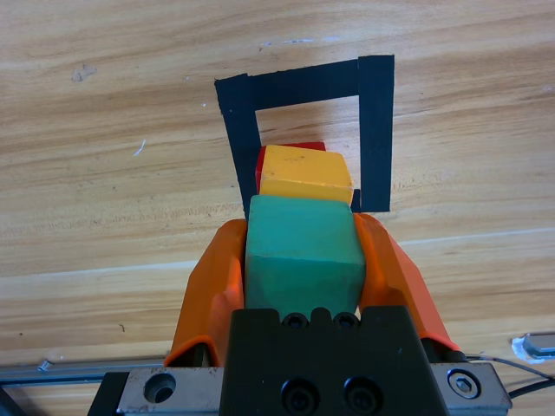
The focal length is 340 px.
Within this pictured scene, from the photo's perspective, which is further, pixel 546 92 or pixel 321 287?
pixel 546 92

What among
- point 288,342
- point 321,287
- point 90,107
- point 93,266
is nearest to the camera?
point 288,342

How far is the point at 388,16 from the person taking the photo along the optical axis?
0.178 m

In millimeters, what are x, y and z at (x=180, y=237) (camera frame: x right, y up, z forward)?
(-72, -20, 258)

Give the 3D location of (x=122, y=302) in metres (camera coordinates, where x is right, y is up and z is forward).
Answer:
(-0.134, -0.080, 0.296)

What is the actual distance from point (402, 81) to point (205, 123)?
120 millimetres

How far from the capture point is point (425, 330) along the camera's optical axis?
86 millimetres

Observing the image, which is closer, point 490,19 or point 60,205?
point 490,19

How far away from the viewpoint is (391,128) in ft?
0.685

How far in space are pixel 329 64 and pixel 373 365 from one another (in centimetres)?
16.8

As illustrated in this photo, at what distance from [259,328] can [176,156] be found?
0.173 metres

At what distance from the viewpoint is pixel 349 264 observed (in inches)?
4.45

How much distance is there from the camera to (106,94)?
0.673 ft

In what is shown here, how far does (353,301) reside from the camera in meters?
0.120

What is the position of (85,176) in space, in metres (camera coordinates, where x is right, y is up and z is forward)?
(-0.132, 0.024, 0.234)

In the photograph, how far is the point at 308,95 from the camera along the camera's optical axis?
20.1cm

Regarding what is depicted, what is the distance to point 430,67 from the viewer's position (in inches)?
7.48

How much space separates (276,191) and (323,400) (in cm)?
9.2

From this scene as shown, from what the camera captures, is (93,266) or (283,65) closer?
(283,65)

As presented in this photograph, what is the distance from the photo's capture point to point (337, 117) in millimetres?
207

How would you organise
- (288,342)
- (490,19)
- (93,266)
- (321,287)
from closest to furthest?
(288,342), (321,287), (490,19), (93,266)

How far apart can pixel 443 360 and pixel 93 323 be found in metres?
0.318

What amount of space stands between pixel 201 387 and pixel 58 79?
0.208 m
